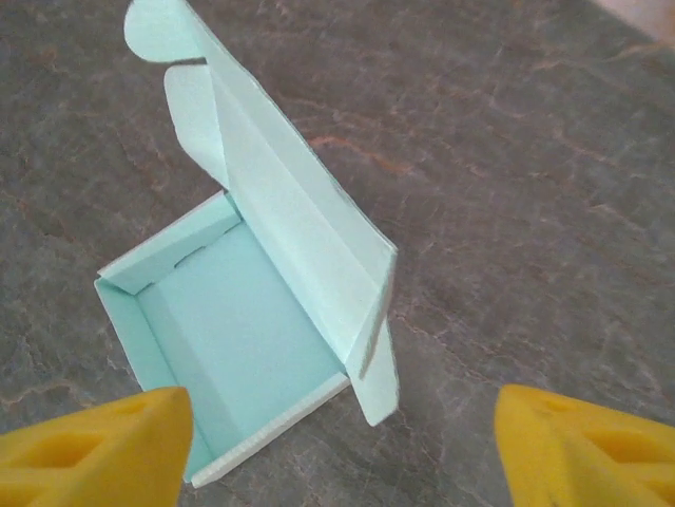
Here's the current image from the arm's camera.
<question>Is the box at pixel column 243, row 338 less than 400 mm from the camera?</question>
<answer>Yes</answer>
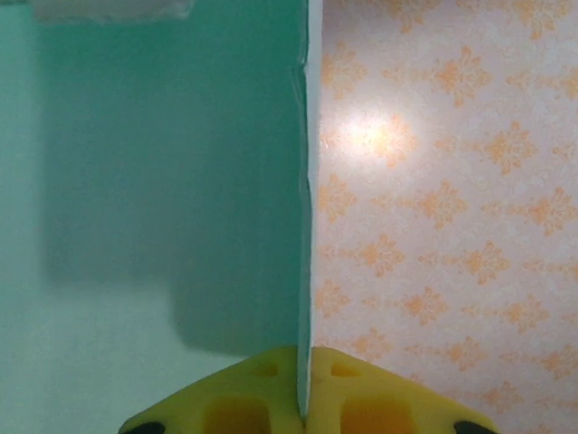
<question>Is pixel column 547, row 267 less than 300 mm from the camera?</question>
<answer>No</answer>
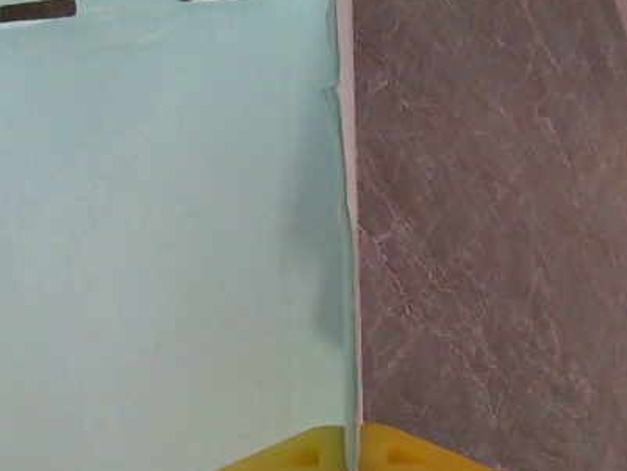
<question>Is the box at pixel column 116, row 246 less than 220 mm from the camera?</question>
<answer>Yes</answer>
